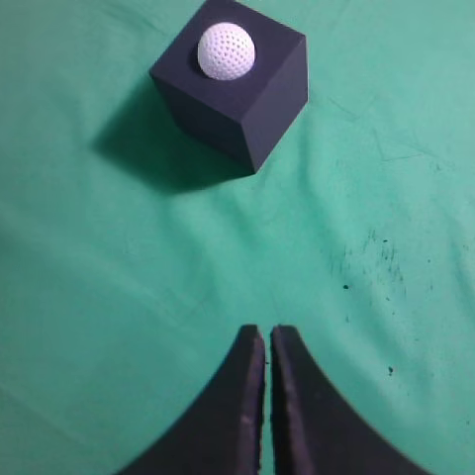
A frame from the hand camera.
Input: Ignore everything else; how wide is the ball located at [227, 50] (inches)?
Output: I'd say 1.5 inches.
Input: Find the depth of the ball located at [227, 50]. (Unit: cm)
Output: Somewhere near 33.1 centimeters.
